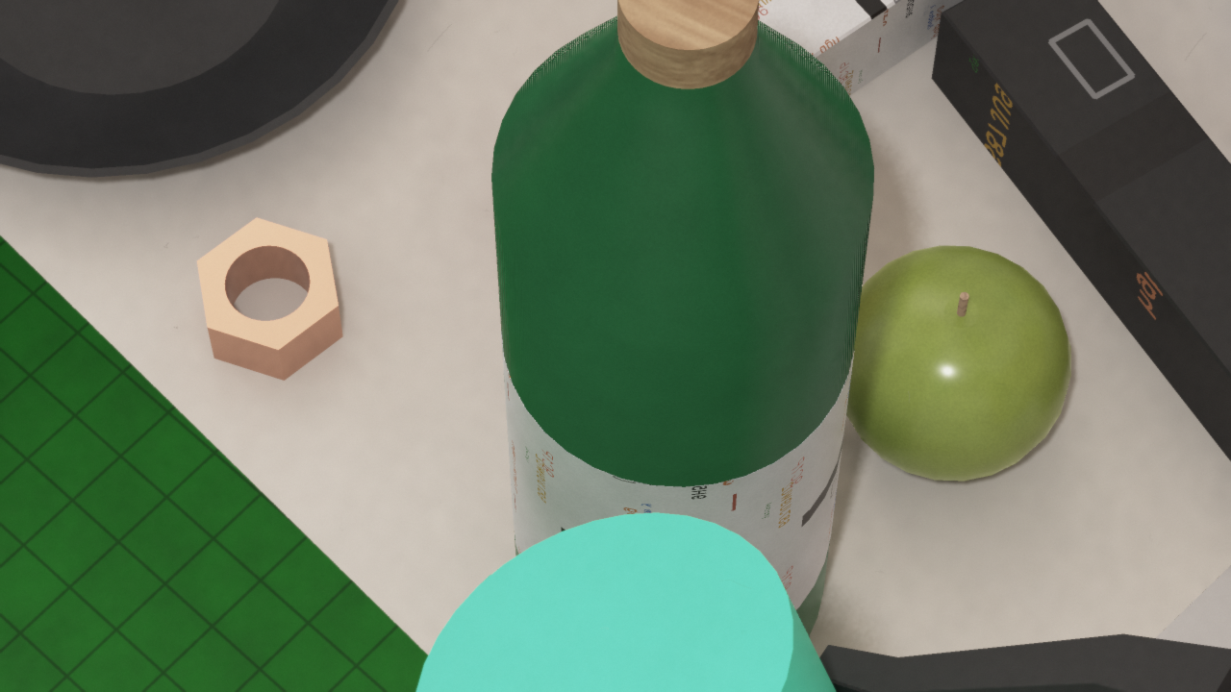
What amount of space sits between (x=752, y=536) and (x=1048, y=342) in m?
0.137

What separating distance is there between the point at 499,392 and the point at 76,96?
0.163 meters

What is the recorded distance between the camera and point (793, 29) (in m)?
1.083

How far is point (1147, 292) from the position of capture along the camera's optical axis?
1054 millimetres

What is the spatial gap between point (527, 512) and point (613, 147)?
18.6 centimetres

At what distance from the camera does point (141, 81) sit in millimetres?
1117

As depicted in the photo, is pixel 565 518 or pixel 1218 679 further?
pixel 565 518

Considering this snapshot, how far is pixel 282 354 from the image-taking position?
1061 mm

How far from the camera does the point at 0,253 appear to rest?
2122mm

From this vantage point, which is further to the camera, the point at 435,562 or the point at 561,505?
the point at 435,562

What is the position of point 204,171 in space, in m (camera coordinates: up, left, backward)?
(0.053, 0.124, -1.107)

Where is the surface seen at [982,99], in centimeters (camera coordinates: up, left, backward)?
(7.4, -11.0, -109.2)

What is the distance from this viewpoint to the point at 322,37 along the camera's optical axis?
1.110 metres

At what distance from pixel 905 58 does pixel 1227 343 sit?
0.150 m

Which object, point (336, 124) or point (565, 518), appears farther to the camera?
point (336, 124)

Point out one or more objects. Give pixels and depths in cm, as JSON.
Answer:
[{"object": "bottle", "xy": [682, 281], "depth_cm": 81.0}]

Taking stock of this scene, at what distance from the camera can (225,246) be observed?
107.2 cm

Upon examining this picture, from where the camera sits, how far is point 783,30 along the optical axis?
42.61 inches
